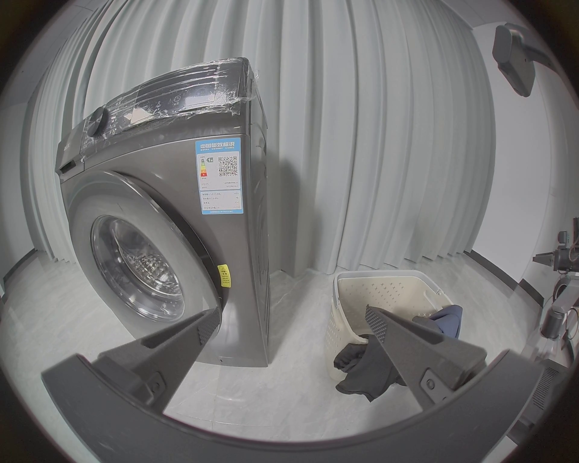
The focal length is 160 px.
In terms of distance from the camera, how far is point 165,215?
0.184 metres

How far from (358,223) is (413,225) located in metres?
0.435

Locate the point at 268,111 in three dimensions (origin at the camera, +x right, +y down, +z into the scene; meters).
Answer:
(-0.095, -0.549, 0.608)

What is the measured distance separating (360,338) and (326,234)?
664mm

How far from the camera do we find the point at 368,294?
526 millimetres

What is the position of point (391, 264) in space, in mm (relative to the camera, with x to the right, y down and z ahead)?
(781, 254, 1061)

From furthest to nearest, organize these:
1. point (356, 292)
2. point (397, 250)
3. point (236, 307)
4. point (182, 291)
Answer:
point (397, 250)
point (356, 292)
point (236, 307)
point (182, 291)

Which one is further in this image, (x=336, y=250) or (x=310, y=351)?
(x=336, y=250)

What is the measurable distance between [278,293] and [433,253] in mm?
1355

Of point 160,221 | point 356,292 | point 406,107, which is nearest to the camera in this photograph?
point 160,221

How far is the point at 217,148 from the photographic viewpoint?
18.8cm

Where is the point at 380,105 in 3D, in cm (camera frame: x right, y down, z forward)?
(46.3, -63.8, 59.3)

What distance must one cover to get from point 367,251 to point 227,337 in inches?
38.76

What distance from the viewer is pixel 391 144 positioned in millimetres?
734

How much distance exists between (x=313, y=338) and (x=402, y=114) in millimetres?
1246

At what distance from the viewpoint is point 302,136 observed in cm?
64.5

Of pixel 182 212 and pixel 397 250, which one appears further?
pixel 397 250

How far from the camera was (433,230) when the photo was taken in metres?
1.025

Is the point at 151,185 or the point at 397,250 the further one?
the point at 397,250

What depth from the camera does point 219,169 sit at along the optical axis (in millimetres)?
200

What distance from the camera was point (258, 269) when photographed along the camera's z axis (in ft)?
1.067

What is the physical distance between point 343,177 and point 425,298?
0.640 metres

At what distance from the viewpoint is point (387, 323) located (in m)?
0.073
